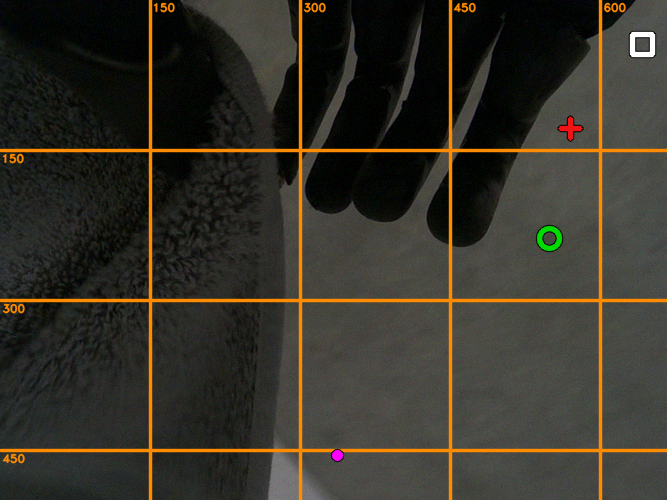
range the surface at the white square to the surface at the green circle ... 0.324 m.
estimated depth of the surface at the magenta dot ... 0.632 m.
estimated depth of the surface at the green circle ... 0.605 m.
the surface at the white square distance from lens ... 0.610 m.
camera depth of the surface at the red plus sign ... 0.620 m.
